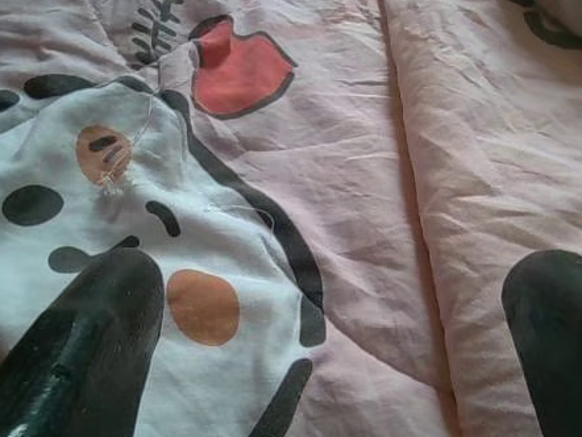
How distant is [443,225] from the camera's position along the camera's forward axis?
8.60 inches

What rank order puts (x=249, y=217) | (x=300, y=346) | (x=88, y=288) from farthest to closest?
(x=249, y=217)
(x=300, y=346)
(x=88, y=288)

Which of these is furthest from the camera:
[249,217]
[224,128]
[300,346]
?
[224,128]

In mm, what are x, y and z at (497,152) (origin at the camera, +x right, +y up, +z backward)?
(89, 28, -233)

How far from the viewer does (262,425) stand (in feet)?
0.624

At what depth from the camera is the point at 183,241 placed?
22.6 centimetres

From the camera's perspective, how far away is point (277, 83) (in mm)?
295

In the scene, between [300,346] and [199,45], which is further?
[199,45]

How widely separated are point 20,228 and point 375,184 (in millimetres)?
154

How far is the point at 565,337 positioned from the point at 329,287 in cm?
15.1

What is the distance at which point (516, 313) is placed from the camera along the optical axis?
96 millimetres

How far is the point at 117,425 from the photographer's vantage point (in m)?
0.076

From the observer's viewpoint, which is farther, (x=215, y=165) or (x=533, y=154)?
(x=215, y=165)

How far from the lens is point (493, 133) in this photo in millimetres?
240

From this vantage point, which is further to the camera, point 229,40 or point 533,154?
point 229,40

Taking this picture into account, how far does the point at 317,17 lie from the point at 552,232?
0.631ft

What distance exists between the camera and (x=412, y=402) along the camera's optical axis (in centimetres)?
19.8

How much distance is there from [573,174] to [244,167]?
0.476ft

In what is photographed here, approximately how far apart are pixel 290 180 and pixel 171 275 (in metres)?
0.077

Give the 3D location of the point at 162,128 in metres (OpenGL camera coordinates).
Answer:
(-0.061, 0.042, -0.258)

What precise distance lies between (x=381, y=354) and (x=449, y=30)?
0.570 feet

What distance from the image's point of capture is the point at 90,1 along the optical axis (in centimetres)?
29.2

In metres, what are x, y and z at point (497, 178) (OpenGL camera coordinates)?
(0.085, 0.016, -0.223)
